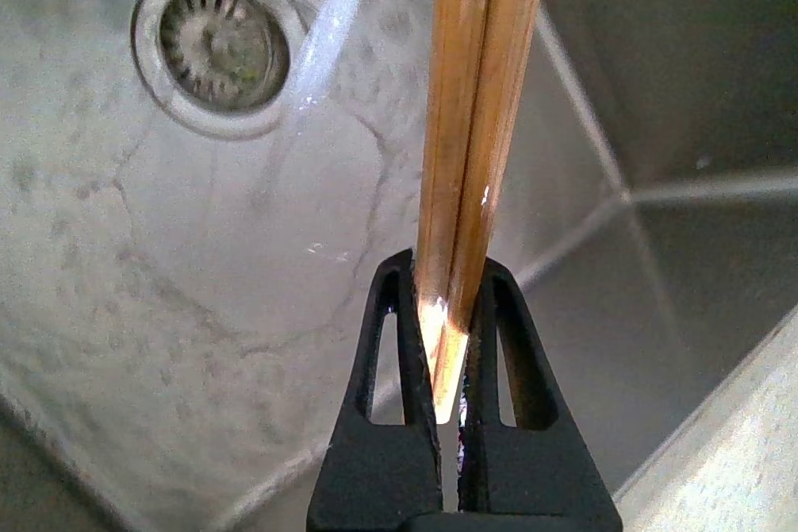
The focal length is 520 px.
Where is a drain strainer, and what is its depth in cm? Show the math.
Location: (214, 46)
Opposite edges: (138, 69), (288, 69)
Size in the image = 288 - 138 = 150 px
True size ≈ 10.3 cm
Distance from the camera = focal length * true size / size in the image = 520 * 10.3 / 150 = 35.7 cm
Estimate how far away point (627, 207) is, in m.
0.448
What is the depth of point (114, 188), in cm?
34.4
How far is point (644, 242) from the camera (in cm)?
39.8
